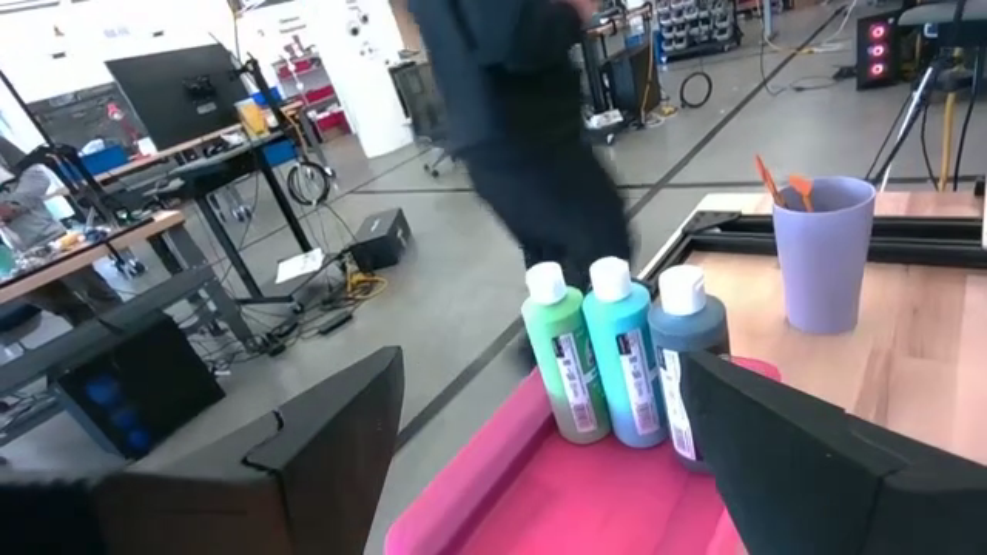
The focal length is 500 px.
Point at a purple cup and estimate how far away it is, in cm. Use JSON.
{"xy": [827, 245], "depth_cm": 41.6}
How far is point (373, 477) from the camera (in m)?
0.09
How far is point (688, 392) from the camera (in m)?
0.10
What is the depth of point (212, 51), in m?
2.64
